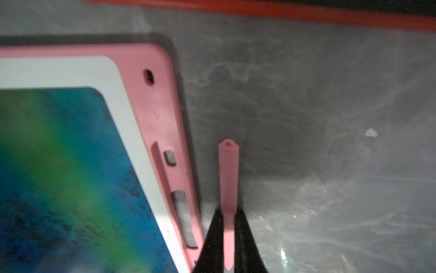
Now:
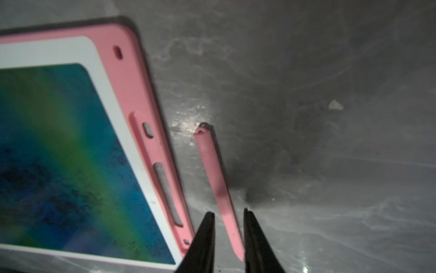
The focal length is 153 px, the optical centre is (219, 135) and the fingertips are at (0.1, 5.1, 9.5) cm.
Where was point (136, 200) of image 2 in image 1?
[146, 230]
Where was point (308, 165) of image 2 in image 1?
[334, 185]
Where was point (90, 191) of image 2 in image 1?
[88, 225]
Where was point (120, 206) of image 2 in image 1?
[125, 236]
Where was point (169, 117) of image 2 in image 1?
[196, 144]
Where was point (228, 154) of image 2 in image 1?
[257, 178]
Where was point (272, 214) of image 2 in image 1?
[290, 229]
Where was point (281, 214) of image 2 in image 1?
[299, 229]
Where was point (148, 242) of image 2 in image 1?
[154, 268]
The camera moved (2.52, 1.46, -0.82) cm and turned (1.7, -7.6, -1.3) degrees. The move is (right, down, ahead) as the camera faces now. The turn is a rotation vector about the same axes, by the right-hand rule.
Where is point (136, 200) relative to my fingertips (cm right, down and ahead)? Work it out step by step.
Match in image 1: (146, 230)
Lens distortion: small
Corrected for the turn = (146, 230) rotated by (-1.7, 7.6, 1.3) degrees = (166, 230)
Parallax in x = 166 − 136 = 30 px
Pixels from centre = 166 − 219 = -53 px
Depth = (focal length × move right − pixels from centre × move ahead) / parallax = (153 × 2.52 − (-53) × (-0.82)) / 30 = (385.56 − 43.46) / 30 = 342.1 / 30 = 11.4 cm
Right of the camera ≈ -6.2 cm
Down from the camera ≈ 4.6 cm
Offset = (right, down, depth) − fingertips = (-6.2, 4.6, 11.4) − (0.1, 5.1, 9.5) = (-6.3, -0.5, 1.9) cm
If I closed now, would that point be between the fingertips? no
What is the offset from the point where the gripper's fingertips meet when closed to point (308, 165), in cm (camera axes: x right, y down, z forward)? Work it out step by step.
Match in image 1: (334, 185)
Lens distortion: small
Corrected for the turn = (334, 185) rotated by (-1.7, 7.6, 1.3) degrees = (370, 200)
Parallax in x = 370 − 308 = 62 px
Pixels from centre = 370 − 219 = 151 px
Depth = (focal length × move right − pixels from centre × move ahead) / parallax = (153 × 2.52 − 151 × (-0.82)) / 62 = (385.56 − (-123.82)) / 62 = 509.38 / 62 = 8.2 cm
Right of the camera = (x − centre x) × depth / focal length = (308 − 219) × 8.2 / 153 = 4.8 cm
Down from the camera = (y − centre y) × depth / focal length = (165 − 135) × 8.2 / 153 = 1.6 cm
Offset = (right, down, depth) − fingertips = (4.8, 1.6, 8.2) − (0.1, 5.1, 9.5) = (4.7, -3.5, -1.3) cm
If I closed now, would that point be between the fingertips? no
